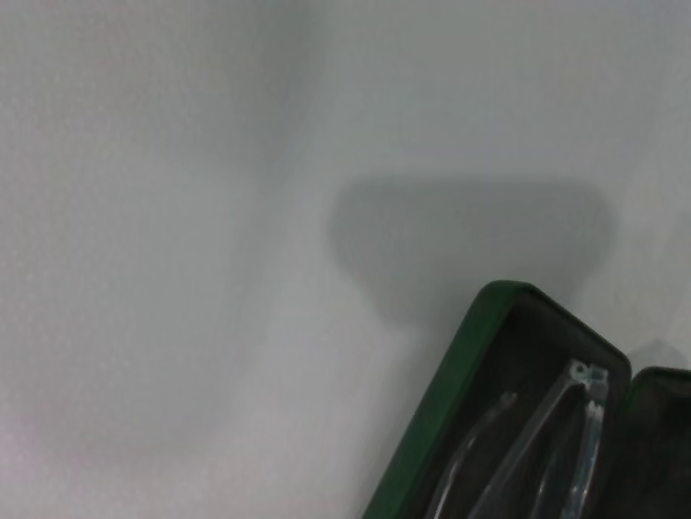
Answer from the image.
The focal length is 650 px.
**I want to know how far the point at x=430, y=284 is from the camera.**
22.0 cm

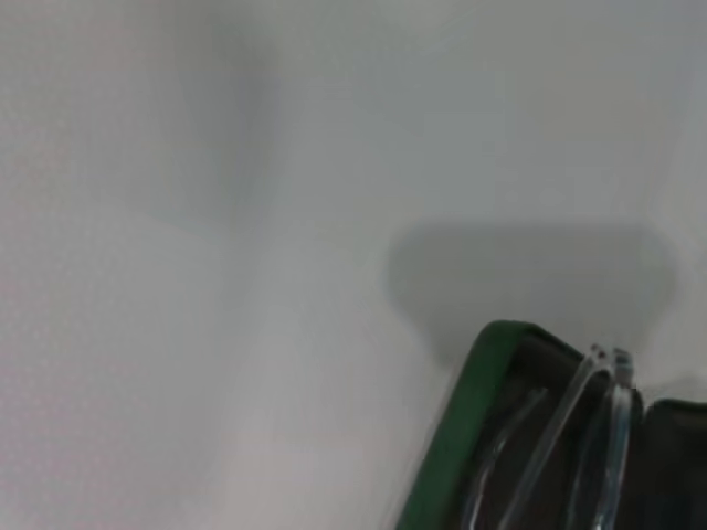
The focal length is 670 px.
**I want to know how far the point at x=2, y=46 is from the camera.**
19.3 cm

